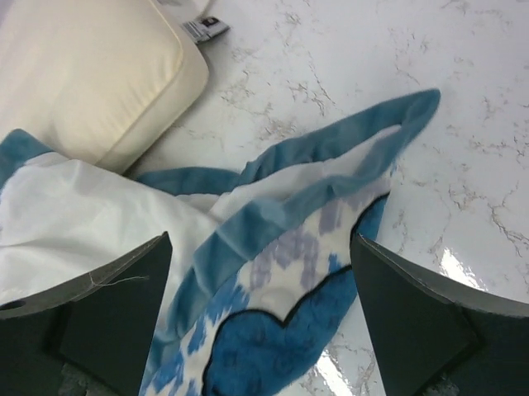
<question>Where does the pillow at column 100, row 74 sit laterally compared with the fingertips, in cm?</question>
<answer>16 centimetres left or so.</answer>
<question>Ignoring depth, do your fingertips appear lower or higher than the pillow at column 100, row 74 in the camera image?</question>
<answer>In the camera image, the fingertips appear lower than the pillow at column 100, row 74.</answer>
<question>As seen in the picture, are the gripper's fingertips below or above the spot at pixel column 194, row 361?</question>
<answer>In the picture, the gripper's fingertips are above the spot at pixel column 194, row 361.</answer>
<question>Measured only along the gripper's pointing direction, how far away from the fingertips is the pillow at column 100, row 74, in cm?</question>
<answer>22 centimetres more.</answer>
